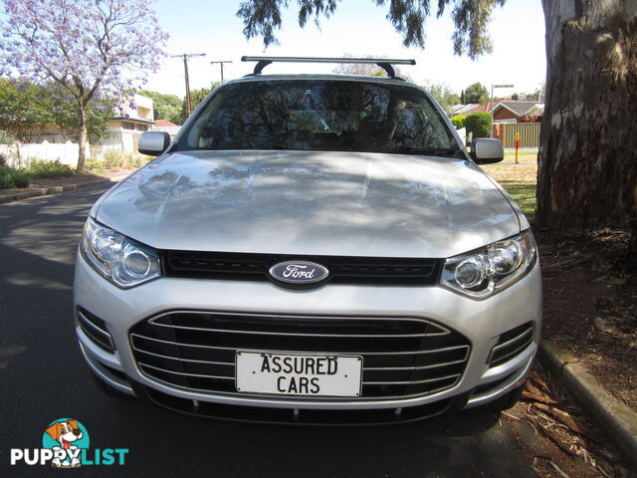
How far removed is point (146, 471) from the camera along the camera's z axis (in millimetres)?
1953

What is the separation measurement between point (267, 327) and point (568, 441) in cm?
153

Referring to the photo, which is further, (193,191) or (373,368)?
(193,191)

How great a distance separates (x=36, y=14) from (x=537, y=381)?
20633mm

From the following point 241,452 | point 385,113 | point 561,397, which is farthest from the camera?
point 385,113

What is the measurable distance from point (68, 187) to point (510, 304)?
54.7ft

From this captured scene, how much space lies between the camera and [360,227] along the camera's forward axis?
1.83 metres

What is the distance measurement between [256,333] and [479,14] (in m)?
9.63

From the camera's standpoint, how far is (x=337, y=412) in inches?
68.4

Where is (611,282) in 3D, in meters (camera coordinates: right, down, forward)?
(1.98, 0.29, 3.32)

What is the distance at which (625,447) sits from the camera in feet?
6.63

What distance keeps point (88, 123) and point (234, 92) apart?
37.4m

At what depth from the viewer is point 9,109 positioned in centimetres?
2939

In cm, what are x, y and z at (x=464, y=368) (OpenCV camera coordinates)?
(52, 46, 175)

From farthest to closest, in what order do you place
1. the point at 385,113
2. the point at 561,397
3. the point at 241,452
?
the point at 385,113 → the point at 561,397 → the point at 241,452

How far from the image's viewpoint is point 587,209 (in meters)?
4.25

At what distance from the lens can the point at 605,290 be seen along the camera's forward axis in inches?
128

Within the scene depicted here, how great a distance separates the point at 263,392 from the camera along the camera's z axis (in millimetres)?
1716

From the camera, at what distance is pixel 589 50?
4047mm

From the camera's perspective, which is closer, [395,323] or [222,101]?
[395,323]

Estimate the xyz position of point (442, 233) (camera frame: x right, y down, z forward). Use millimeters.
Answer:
(462, -20, 1830)

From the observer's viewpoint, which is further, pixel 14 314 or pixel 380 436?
pixel 14 314

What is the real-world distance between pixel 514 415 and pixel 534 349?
628mm
